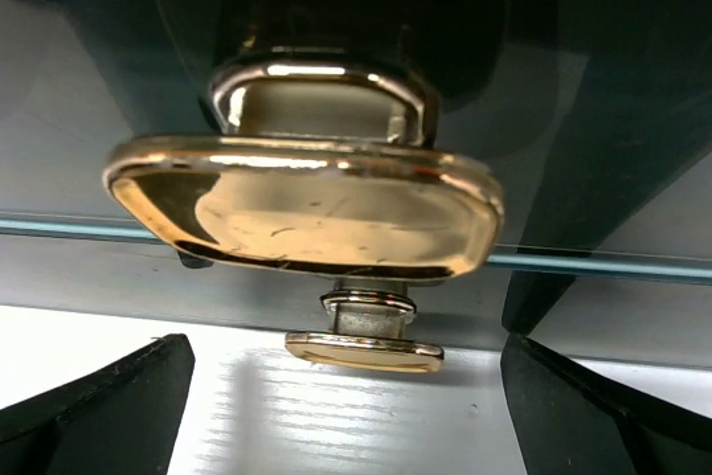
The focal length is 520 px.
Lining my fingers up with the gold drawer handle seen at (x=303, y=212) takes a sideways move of 0.004 metres left.
